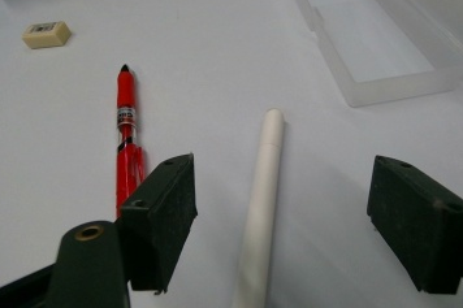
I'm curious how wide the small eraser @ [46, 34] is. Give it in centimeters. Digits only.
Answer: 2.2
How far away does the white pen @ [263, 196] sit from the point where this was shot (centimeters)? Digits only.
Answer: 13.7
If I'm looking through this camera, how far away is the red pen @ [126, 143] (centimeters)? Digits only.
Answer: 16.6
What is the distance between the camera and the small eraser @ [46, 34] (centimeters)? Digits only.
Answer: 25.3
